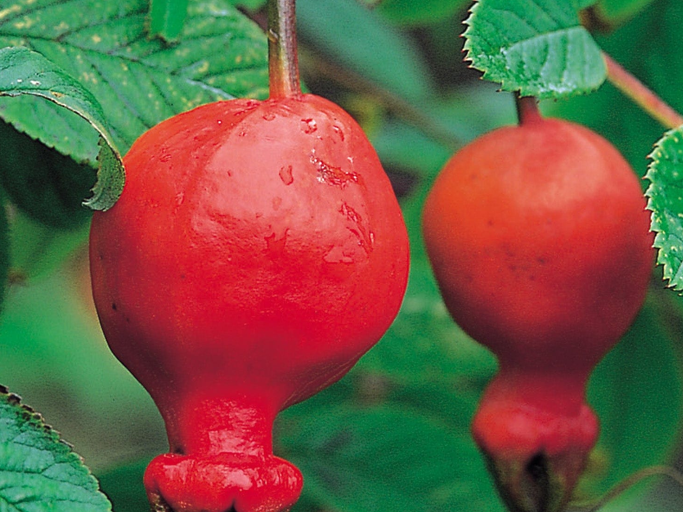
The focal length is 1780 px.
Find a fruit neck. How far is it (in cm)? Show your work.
Location: (534, 414)
Edge pixels: (476, 414), (595, 416)
Span in the image = √((595 - 476)² + (416 - 414)²) = 119 px
Physical span ≈ 1.0 cm
Distance = focal length × physical span / span in the image = 1780 × 1.0 / 119 = 15.0 cm
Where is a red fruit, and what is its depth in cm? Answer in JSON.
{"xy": [243, 311], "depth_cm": 12.3}
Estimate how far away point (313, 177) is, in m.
0.124
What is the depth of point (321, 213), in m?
0.123
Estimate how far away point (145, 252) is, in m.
0.123
